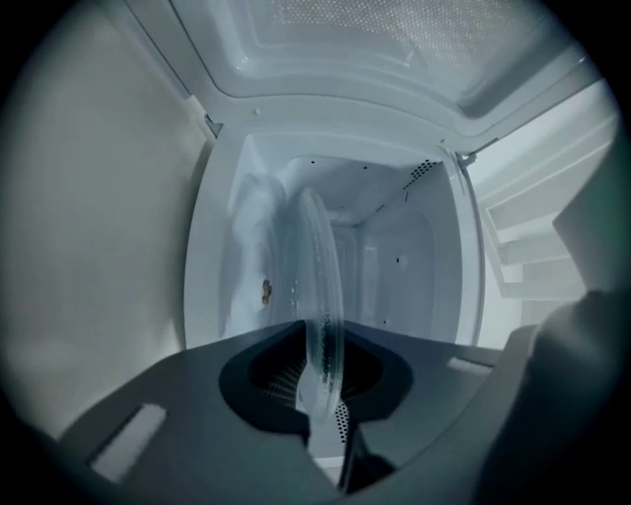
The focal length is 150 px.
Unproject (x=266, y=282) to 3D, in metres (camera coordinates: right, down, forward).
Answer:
(-0.069, 0.046, 0.210)

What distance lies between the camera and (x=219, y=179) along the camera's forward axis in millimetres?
89

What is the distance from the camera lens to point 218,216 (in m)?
0.092

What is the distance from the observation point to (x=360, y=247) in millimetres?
330

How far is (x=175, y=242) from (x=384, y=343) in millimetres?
151

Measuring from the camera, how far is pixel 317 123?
0.096 meters

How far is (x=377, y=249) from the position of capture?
27.8 centimetres

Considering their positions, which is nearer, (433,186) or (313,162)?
(433,186)

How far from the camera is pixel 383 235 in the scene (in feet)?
0.827

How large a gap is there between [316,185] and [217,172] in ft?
0.487

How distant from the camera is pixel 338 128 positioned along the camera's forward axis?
0.099m

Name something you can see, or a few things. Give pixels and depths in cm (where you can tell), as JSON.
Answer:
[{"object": "clear glass turntable plate", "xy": [322, 287]}, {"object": "floor hub", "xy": [264, 291], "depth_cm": 20.3}]

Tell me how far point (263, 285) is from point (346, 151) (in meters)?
0.188

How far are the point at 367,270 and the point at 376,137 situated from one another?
0.833 ft

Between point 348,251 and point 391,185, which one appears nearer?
point 391,185

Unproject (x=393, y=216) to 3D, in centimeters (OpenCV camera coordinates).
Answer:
(12.1, -5.2, 20.6)

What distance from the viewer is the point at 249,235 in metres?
0.148

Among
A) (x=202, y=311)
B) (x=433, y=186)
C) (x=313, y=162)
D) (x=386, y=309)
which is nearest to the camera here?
(x=202, y=311)
